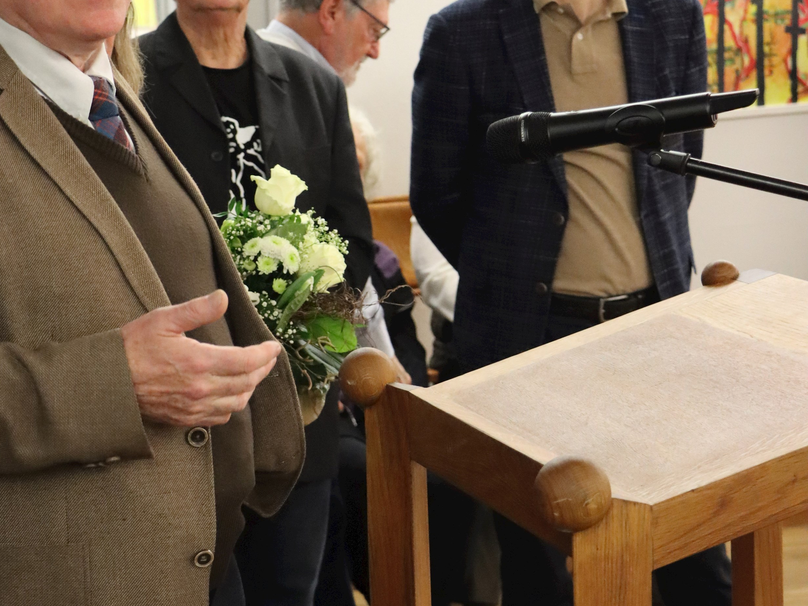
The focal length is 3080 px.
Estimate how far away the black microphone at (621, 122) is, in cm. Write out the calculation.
Opposite edges: (486, 137), (753, 103)
True size across the view ≈ 24.7 cm
Apparent size = sqrt((753 - 486)^2 + (137 - 103)^2) = 269 px
Depth = focal length * true size / apparent size = 3080 * 24.7 / 269 = 282.8 cm
